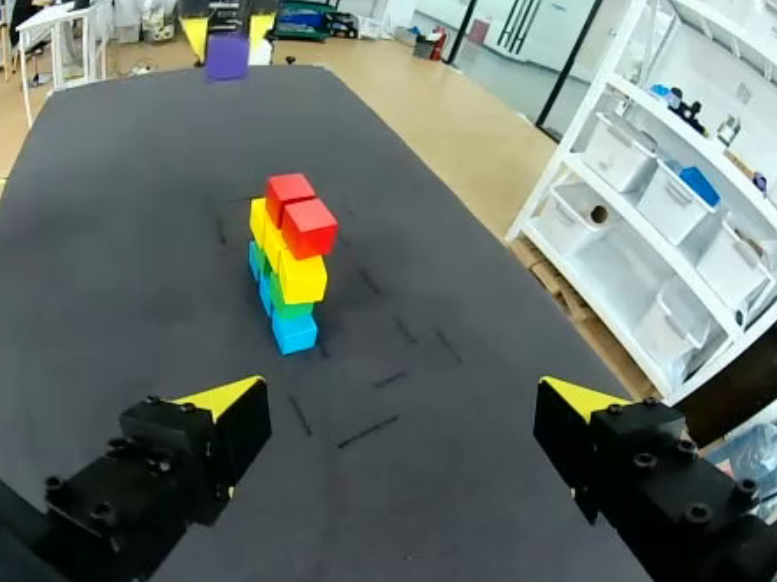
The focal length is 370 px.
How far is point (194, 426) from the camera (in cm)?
6.5
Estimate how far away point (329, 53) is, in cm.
317.0
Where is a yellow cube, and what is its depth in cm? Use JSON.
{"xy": [301, 275], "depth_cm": 26.3}
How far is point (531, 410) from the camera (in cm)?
33.6
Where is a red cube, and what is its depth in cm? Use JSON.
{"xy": [308, 222], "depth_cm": 25.4}
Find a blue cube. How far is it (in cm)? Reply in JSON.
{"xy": [296, 334], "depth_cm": 29.0}
